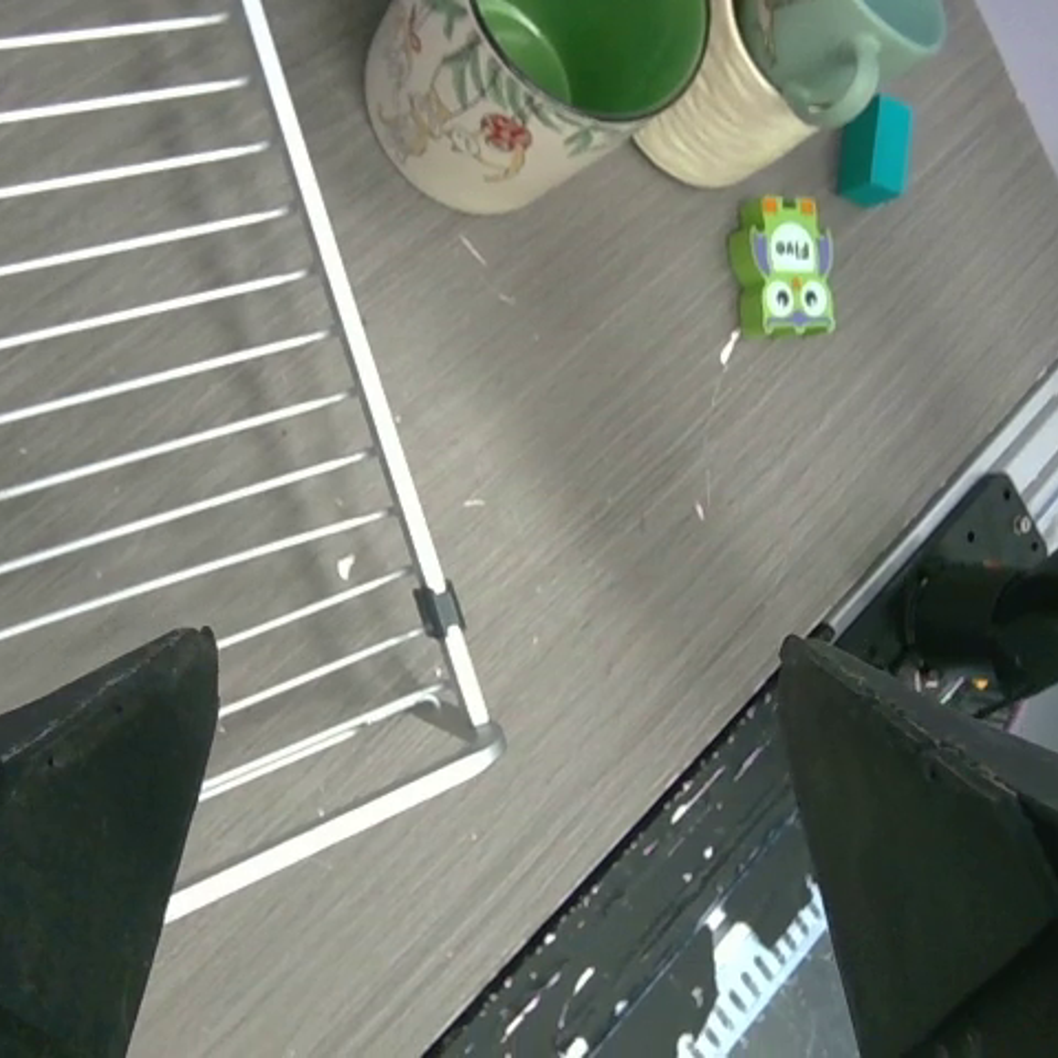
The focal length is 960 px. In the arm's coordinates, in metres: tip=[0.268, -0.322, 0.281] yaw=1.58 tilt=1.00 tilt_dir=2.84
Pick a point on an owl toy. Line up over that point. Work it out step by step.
Owl toy: pixel (781, 243)
Going straight down, the gripper lands at: (224, 614)
Gap right in the image ≈ 0.266 m
Gap up in the image ≈ 0.188 m
Image right, in the arm's axes = (cos(yaw), sin(yaw)) = (cos(1.58), sin(1.58)) = (-0.009, 1.000)
Image up, in the arm's axes = (-sin(yaw), cos(yaw)) = (-1.000, -0.009)
Move = gap right × image right + gap up × image up = 0.266 × (-0.009, 1.000) + 0.188 × (-1.000, -0.009) = (-0.190, 0.264) m
New position = tip + move = (0.268, -0.322) + (-0.190, 0.264) = (0.078, -0.058) m
Distance to move = √((-0.190)² + 0.264²) = 0.325 m
Lined up already (within 0.02 m)? 0.325 ≥ 0.02, so no
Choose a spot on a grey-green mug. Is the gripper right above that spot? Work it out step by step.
Grey-green mug: pixel (832, 45)
Going straight down, the gripper lands at: (224, 614)
Gap right in the image ≈ 0.202 m
Gap up in the image ≈ 0.221 m
Image right, in the arm's axes = (cos(yaw), sin(yaw)) = (cos(1.58), sin(1.58)) = (-0.009, 1.000)
Image up, in the arm's axes = (-sin(yaw), cos(yaw)) = (-1.000, -0.009)
Move = gap right × image right + gap up × image up = 0.202 × (-0.009, 1.000) + 0.221 × (-1.000, -0.009) = (-0.223, 0.200) m
New position = tip + move = (0.268, -0.322) + (-0.223, 0.200) = (0.045, -0.122) m
Distance to move = √((-0.223)² + 0.200²) = 0.300 m
Lined up (within 0.02 m)? 0.300 ≥ 0.02, so no
